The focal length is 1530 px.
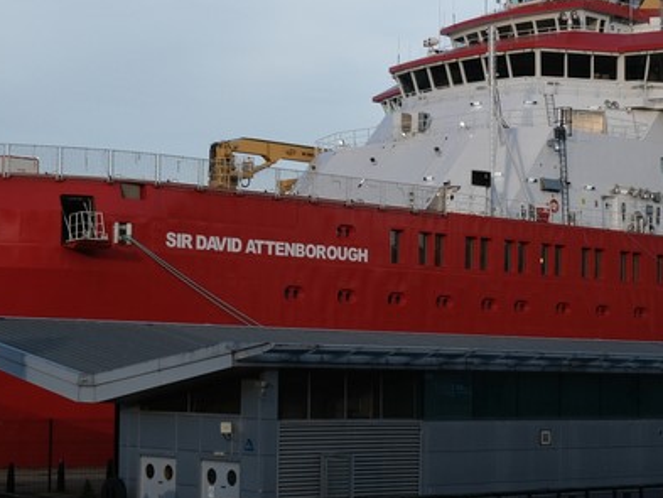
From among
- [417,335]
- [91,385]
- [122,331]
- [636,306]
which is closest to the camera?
[91,385]

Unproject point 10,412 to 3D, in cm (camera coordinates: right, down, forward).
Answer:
(-711, 363, 3445)

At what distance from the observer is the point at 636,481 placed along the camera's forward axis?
104 feet

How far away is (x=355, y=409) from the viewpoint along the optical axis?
2788 cm

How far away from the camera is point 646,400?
32291 millimetres

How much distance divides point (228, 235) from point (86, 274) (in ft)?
12.1

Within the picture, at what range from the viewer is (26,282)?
1361 inches

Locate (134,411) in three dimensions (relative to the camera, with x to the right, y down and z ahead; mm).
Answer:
(-3699, 3041, 28990)

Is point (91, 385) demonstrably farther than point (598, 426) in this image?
No

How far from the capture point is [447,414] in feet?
94.6

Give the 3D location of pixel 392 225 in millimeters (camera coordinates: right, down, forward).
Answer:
(1579, -613, 39563)

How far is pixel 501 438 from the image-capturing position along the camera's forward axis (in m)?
29.7

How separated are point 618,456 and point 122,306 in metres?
11.8

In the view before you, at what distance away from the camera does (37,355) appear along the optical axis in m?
27.2

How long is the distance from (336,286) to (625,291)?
34.8 ft

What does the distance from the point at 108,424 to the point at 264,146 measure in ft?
72.1

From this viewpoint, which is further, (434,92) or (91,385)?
(434,92)

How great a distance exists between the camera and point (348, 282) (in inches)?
1533

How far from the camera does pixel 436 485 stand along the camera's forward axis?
2862cm

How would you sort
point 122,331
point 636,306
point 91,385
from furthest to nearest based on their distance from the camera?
point 636,306, point 122,331, point 91,385

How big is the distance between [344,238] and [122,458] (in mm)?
11170

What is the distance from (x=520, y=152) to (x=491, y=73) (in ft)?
8.96

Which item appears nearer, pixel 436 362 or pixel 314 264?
pixel 436 362
